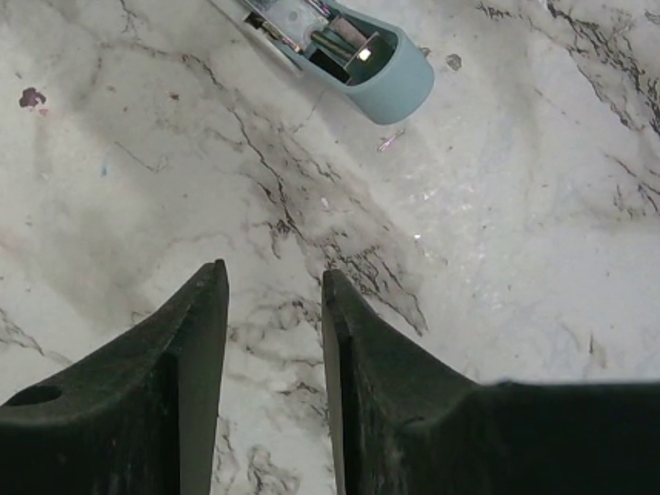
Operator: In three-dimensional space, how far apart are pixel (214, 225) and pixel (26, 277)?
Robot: About 7.6 centimeters
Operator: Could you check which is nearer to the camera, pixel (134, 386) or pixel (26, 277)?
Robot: Pixel (134, 386)
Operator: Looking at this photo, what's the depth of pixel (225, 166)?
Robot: About 22.1 centimeters
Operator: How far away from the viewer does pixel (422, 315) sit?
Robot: About 23.5 centimeters
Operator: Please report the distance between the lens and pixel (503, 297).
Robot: About 23.5 centimeters
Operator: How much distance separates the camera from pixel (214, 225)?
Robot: About 22.5 centimeters
